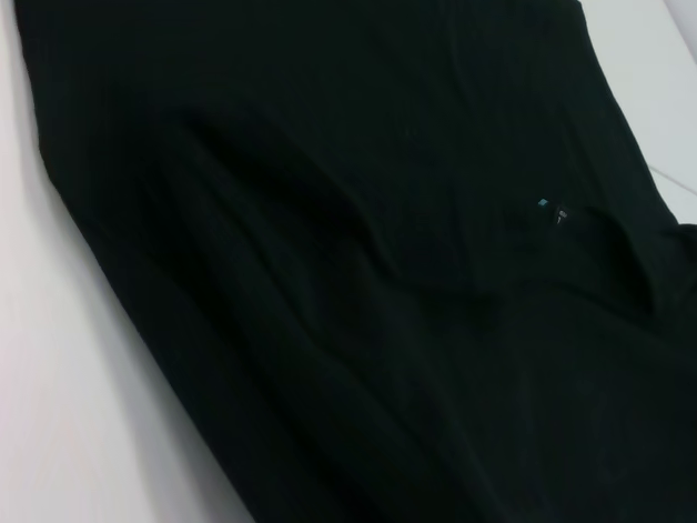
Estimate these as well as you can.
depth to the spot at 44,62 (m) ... 0.215
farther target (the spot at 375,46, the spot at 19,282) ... spot at 375,46
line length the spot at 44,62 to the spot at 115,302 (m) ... 0.082
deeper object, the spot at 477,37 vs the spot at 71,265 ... spot at 477,37
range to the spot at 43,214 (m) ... 0.192
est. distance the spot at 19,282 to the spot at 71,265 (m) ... 0.015
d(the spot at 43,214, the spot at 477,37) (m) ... 0.334
